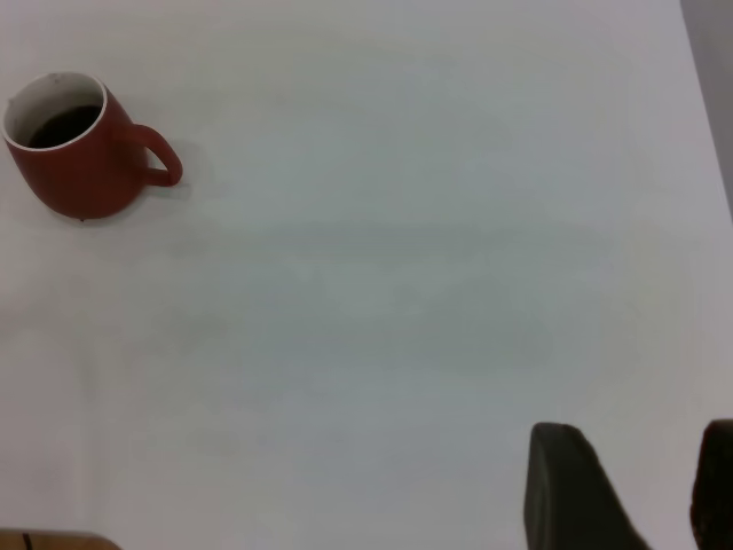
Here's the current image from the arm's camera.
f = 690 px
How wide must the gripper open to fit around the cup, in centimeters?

9.1

